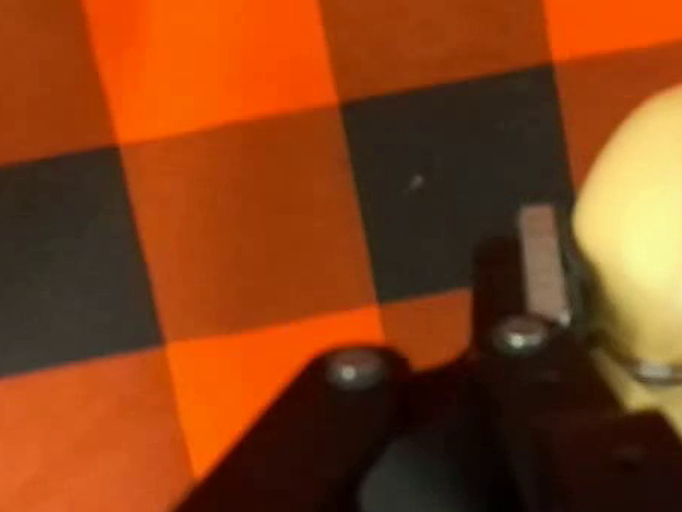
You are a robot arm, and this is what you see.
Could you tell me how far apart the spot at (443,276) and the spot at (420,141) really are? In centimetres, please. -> 2.8 cm
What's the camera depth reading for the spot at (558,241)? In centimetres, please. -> 15.1 cm
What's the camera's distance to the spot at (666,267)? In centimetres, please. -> 14.9 cm
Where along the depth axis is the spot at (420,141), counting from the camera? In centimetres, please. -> 21.0 cm
